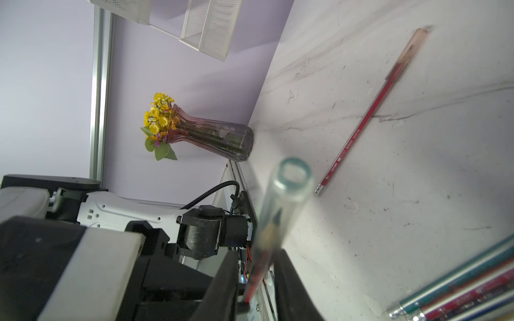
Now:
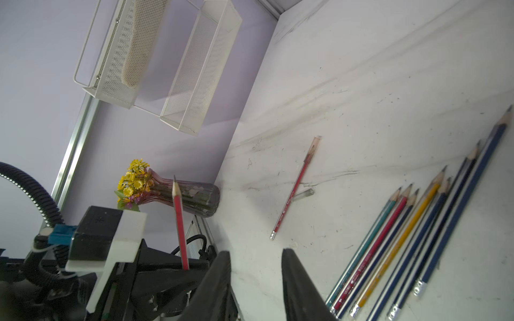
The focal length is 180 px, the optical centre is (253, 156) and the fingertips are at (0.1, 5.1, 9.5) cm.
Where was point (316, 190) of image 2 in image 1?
[403, 126]
